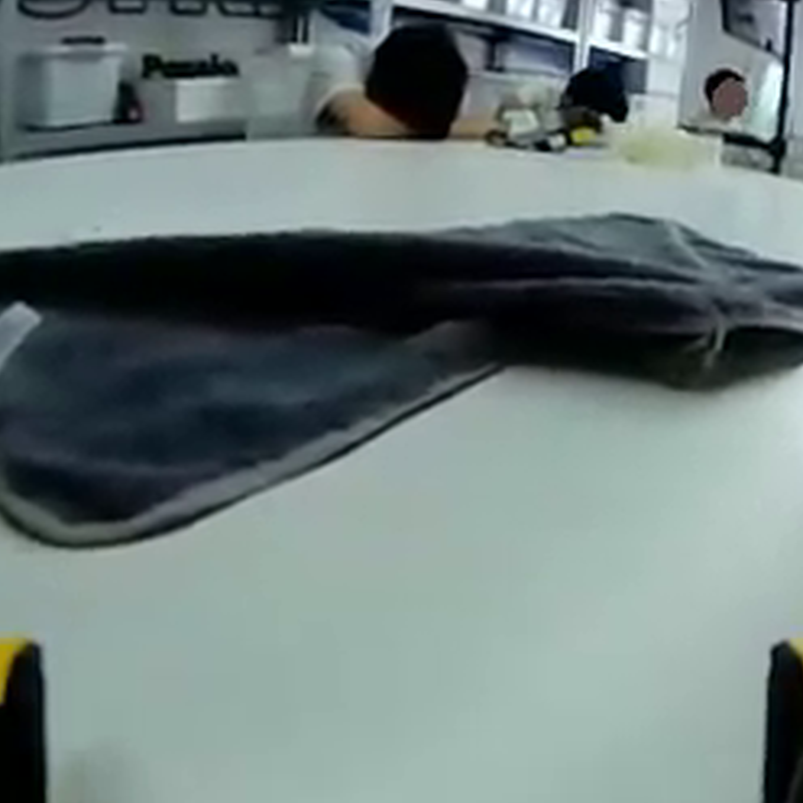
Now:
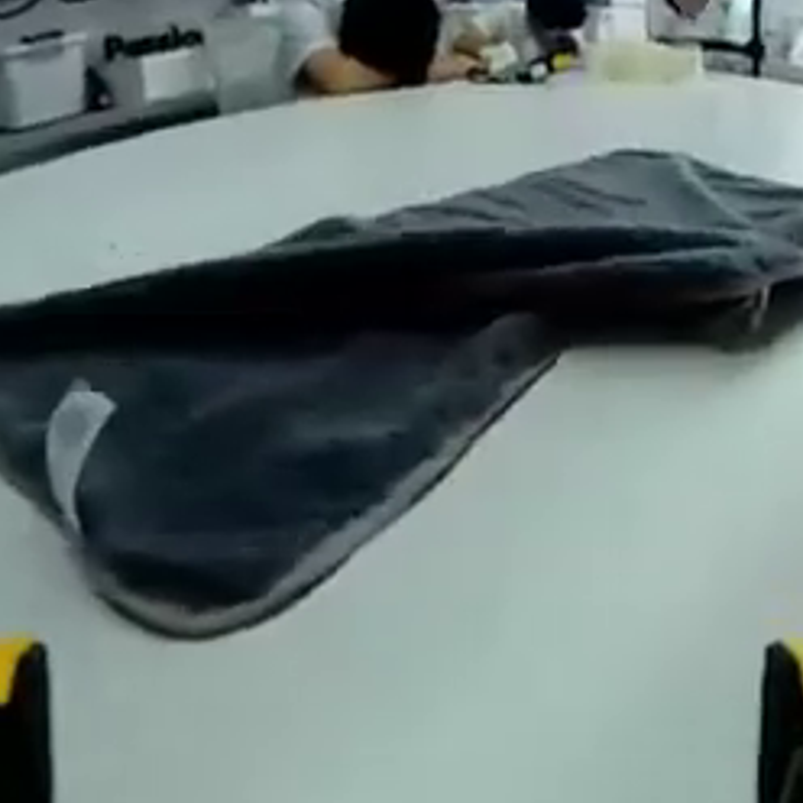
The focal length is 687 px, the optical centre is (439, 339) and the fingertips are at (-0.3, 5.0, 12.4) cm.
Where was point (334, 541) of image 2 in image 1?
[226, 483]
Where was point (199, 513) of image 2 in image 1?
[104, 441]
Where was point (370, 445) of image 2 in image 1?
[285, 409]
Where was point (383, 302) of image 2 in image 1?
[336, 297]
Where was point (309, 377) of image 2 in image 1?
[250, 349]
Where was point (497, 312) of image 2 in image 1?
[441, 317]
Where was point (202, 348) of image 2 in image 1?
[159, 315]
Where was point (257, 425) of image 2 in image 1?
[185, 380]
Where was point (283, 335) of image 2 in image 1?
[237, 313]
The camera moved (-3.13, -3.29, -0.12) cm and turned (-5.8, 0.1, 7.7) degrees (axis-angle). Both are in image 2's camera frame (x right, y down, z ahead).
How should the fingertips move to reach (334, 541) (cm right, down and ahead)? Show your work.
Match in image 1: (226, 483)
Lens distortion: small
With the camera's turn undone = (226, 483) rotated by (5.8, -0.1, -7.7) degrees = (245, 439)
Parallax in y = 439 - 541 = -102 px
Pixels from centre = 439 - 339 = 100 px
Depth = (focal length * move down - pixels from centre * move ahead) / parallax = (687 * (-3.29) - 100 * (-0.12)) / (-102) = (-2260.23 - (-12)) / (-102) = -2248.23 / (-102) = 22.0 cm
Right of the camera ≈ -3.5 cm
Down from the camera ≈ 6.8 cm
From the fingertips = (right, down, depth) - fingertips = (-3.5, 6.8, 22.0) - (-0.3, 5.0, 12.4) = (-3.2, 1.8, 9.6) cm
Would the fingertips close on that exact spot? no
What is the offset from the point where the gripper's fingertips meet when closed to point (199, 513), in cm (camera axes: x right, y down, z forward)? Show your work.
Match in image 1: (104, 441)
Lens distortion: noticeable, but triangulation still works here
With the camera's turn undone = (104, 441) rotated by (5.8, -0.1, -7.7) degrees = (119, 414)
Parallax in y = 414 - 513 = -99 px
Pixels from centre = 414 - 339 = 75 px
Depth = (focal length * move down - pixels from centre * move ahead) / parallax = (687 * (-3.29) - 75 * (-0.12)) / (-99) = (-2260.23 - (-9)) / (-99) = -2251.23 / (-99) = 22.7 cm
Right of the camera ≈ -8.5 cm
Down from the camera ≈ 6.1 cm
From the fingertips = (right, down, depth) - fingertips = (-8.5, 6.1, 22.7) - (-0.3, 5.0, 12.4) = (-8.2, 1.1, 10.3) cm
Would the fingertips close on that exact spot? no
